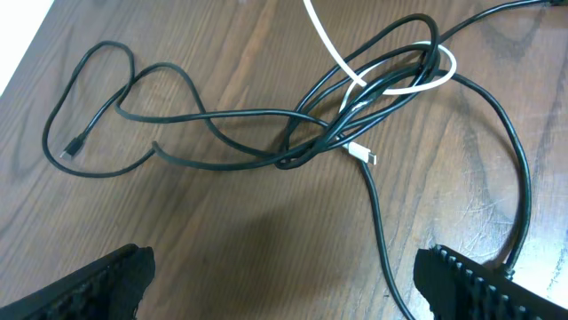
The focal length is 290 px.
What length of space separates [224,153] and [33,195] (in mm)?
230

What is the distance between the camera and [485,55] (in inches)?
9.02

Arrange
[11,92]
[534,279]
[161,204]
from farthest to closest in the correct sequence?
[11,92] > [161,204] > [534,279]

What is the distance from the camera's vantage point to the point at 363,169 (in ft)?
0.74

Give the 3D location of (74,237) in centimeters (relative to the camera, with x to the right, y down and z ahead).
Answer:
(-20.9, 7.6, 28.2)

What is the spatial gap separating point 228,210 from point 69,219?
177 millimetres

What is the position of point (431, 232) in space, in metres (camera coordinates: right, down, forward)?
(0.104, 0.051, 0.204)

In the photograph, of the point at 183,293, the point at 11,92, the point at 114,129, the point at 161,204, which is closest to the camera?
the point at 183,293

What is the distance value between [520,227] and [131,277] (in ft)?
0.75

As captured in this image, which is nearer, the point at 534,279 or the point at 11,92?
the point at 534,279

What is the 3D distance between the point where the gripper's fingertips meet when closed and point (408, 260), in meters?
0.14

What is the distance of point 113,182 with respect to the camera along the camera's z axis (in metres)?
0.29

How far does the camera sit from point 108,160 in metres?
0.30

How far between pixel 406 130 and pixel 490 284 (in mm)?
176

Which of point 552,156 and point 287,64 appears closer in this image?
point 552,156

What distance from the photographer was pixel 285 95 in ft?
0.87

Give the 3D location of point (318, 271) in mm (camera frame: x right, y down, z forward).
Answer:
(24, 83, 216)

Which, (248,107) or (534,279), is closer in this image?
(534,279)

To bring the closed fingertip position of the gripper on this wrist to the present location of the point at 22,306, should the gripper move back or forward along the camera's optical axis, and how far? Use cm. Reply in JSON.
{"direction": "back", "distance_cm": 3.7}

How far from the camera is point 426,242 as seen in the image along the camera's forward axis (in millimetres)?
203

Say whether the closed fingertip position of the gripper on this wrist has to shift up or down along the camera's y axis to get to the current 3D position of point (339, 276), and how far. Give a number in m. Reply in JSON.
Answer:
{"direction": "down", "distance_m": 0.051}

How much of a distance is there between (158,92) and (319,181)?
201mm

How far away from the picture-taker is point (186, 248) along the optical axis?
0.25 m

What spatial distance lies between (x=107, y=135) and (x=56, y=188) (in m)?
0.08

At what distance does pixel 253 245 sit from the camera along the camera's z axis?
0.23 meters

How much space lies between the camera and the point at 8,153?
0.34 metres

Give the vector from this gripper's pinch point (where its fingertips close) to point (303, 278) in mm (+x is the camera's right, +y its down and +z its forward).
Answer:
(14, 55, 122)
